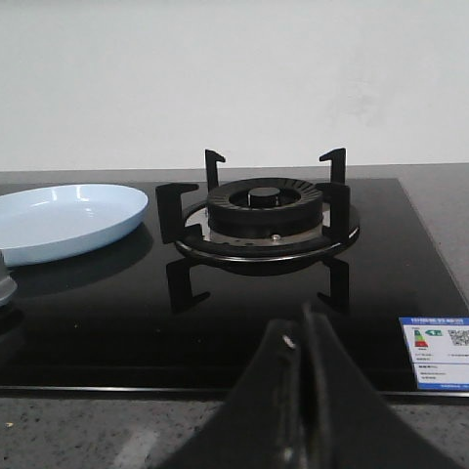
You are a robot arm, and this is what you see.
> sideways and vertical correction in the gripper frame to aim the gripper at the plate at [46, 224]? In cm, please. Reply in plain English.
Move 24.6 centimeters to the left and 9.8 centimeters down.
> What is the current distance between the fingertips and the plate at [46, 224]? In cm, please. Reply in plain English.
Something like 43.8 centimeters.
